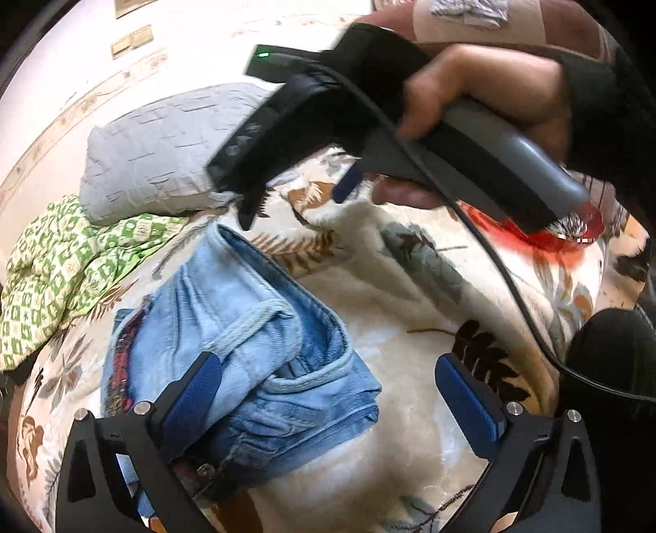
Prompt: Looking at this photo, what's the depth of the spot at 274,480? Tell me briefly.
Response: Depth: 12.6cm.

Prompt: Looking at this photo, what's the depth of the spot at 452,244? Tell me briefly.
Response: Depth: 26.5cm.

Prompt: Looking at this photo, what's the depth of the spot at 268,149? Tell me briefly.
Response: Depth: 11.5cm.

